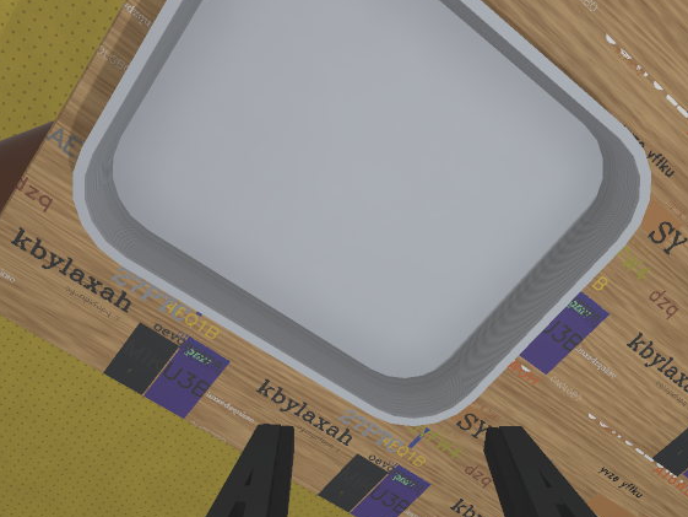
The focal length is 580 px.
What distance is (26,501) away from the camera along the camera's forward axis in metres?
1.398

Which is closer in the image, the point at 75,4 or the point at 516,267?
the point at 516,267

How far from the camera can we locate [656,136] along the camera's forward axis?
414 millimetres

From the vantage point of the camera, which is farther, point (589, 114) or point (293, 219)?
point (293, 219)

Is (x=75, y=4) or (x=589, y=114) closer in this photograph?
(x=589, y=114)

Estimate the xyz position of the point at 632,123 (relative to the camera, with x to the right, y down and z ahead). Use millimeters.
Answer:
(204, -95, 410)

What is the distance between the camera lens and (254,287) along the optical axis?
445 millimetres

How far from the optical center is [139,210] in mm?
419

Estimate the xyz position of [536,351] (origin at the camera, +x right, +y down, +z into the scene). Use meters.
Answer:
(0.159, 0.077, 0.479)

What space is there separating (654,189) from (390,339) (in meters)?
0.227

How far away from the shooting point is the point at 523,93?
39.7cm

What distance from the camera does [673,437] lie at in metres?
0.518

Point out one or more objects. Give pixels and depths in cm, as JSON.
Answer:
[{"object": "bin", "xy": [358, 177], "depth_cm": 41.5}]

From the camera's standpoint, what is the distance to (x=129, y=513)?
1.423 m

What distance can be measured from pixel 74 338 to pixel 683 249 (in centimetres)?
48.2

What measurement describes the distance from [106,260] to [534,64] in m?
0.327

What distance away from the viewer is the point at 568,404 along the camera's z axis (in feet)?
1.643

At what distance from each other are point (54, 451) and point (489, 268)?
1.271 metres
